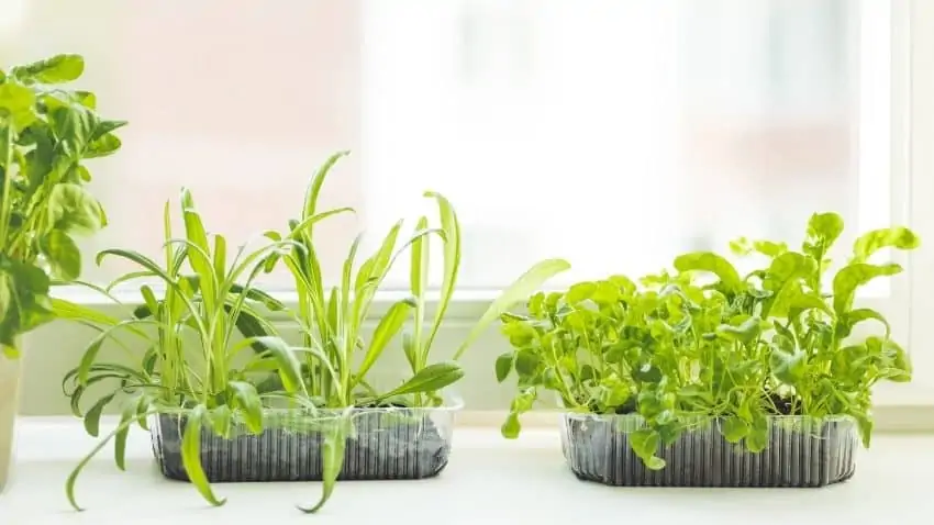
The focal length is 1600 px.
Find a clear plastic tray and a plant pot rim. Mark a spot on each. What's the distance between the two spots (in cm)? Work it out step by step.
Clear plastic tray: at (306, 439), depth: about 87.9 cm
Plant pot rim: at (332, 412), depth: about 87.4 cm
Gap across the image: about 2.2 cm
Depth gap = 87.9 - 87.4 = 0.5 cm
Total distance = sqrt(gap across the image^2 + depth gap^2) = sqrt(2.2^2 + 0.5^2) = 2.3 cm
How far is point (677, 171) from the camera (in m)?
1.17
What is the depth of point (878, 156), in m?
1.12
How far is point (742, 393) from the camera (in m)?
0.86
